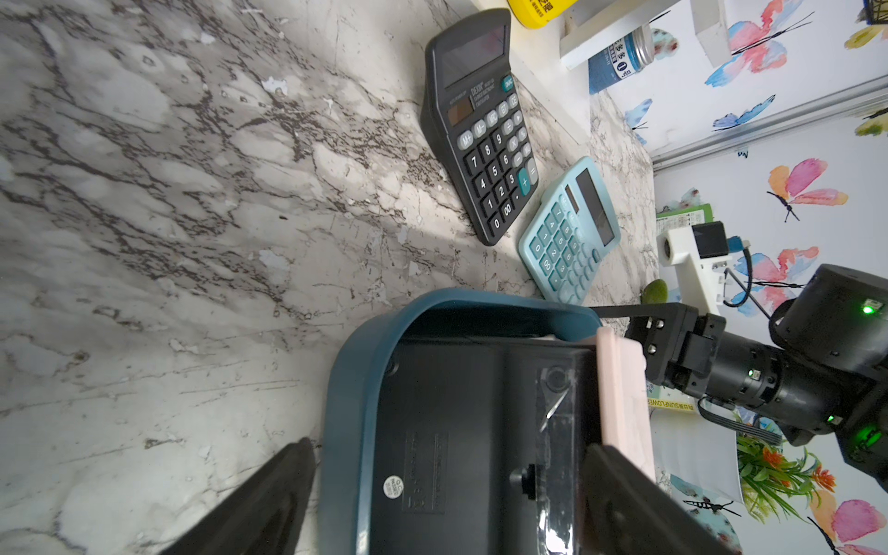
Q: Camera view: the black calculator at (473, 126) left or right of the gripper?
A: right
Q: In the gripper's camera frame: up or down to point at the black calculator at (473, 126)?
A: up
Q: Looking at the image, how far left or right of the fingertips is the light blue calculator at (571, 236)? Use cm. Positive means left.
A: -13.4
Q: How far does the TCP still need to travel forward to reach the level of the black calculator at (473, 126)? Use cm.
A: 19.8
